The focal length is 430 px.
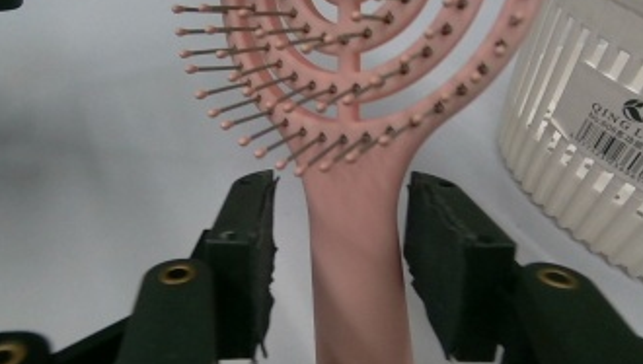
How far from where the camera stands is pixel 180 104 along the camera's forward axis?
257 mm

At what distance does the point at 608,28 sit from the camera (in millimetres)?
137

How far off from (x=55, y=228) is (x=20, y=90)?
13.3 centimetres

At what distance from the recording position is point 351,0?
3.15 inches

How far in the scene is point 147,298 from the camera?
61 mm

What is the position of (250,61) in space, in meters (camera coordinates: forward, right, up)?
(0.091, -0.015, 0.026)

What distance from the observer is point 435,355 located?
157mm

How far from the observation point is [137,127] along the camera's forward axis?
24.2cm

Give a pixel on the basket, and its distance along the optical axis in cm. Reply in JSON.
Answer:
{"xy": [628, 135], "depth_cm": 14.5}

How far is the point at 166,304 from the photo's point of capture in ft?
0.197

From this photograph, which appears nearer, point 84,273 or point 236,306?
point 236,306

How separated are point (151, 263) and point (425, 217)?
0.139 meters

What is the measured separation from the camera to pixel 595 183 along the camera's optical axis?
164 millimetres

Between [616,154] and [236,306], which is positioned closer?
[236,306]

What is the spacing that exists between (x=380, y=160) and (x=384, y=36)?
2.4 cm

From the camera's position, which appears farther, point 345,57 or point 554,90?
point 554,90

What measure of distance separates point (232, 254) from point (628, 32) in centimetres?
13.7

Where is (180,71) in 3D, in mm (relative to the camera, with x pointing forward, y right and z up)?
(280, -95, 75)
